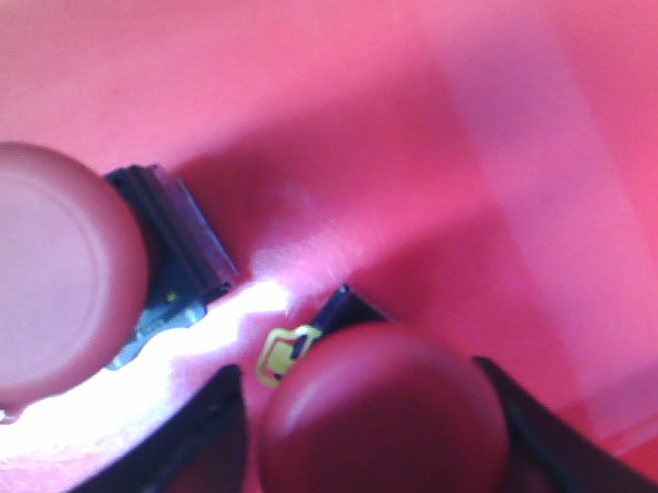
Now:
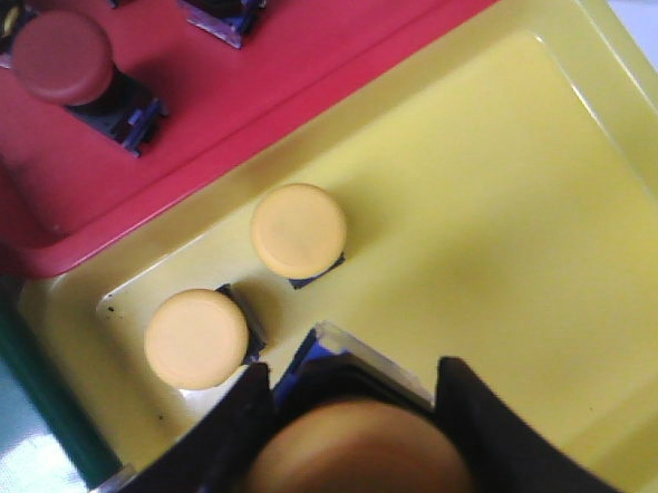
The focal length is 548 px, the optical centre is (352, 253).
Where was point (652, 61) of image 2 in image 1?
out of view
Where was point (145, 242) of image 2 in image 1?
out of view
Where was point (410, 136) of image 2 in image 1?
out of view
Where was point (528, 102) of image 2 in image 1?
out of view
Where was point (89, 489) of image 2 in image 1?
out of view
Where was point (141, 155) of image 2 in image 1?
out of view
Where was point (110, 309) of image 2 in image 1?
out of view
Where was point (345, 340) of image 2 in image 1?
moved
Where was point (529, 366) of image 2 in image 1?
out of view
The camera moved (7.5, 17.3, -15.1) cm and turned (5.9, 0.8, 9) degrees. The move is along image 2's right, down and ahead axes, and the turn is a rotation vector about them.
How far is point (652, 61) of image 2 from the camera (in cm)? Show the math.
Match in image 1: out of view, so can't triangulate
Depth by eye ≈ 29.0 cm
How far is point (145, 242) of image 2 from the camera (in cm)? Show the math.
Match in image 1: out of view, so can't triangulate
Depth by eye ≈ 26.9 cm
